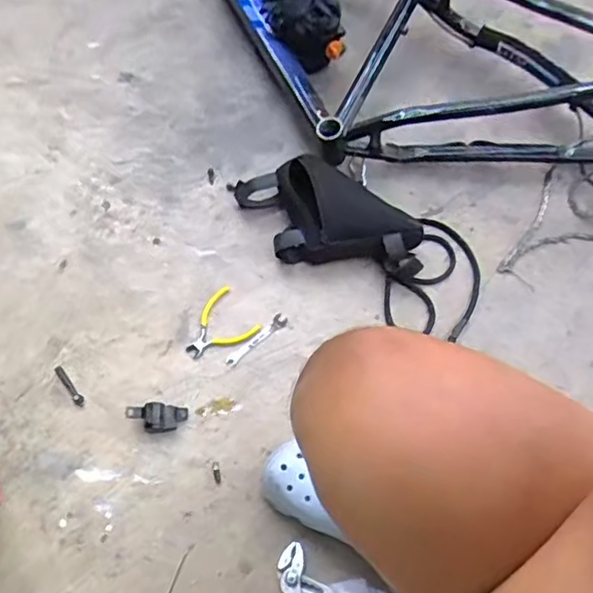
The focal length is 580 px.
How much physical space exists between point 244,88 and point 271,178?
9.51 inches

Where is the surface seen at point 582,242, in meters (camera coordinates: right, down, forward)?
(0.462, -0.082, 0.963)

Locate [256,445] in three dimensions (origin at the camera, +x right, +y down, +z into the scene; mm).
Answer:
(-57, 216, 815)

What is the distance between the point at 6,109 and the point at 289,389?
0.769 m

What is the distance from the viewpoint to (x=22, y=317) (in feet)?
2.995

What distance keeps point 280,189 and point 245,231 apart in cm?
8.6

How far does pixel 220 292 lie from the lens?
91.3 cm

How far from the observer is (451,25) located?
1.132m

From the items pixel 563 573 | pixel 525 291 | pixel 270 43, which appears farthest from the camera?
pixel 270 43

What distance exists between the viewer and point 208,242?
0.966 m

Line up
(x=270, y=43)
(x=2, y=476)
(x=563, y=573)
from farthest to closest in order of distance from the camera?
(x=270, y=43) > (x=2, y=476) > (x=563, y=573)

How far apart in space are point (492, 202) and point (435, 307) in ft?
0.784

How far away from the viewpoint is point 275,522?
74.8 cm

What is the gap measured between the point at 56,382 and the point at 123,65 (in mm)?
634

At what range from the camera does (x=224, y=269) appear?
0.941 metres

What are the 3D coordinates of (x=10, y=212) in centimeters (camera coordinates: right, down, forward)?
(-47.9, -13.6, 99.2)

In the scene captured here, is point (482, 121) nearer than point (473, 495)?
No

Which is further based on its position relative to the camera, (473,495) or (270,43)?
(270,43)

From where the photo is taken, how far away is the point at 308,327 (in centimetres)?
88.5

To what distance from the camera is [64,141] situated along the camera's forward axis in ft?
3.547

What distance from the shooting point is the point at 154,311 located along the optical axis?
91.2 cm

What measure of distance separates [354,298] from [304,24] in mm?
494
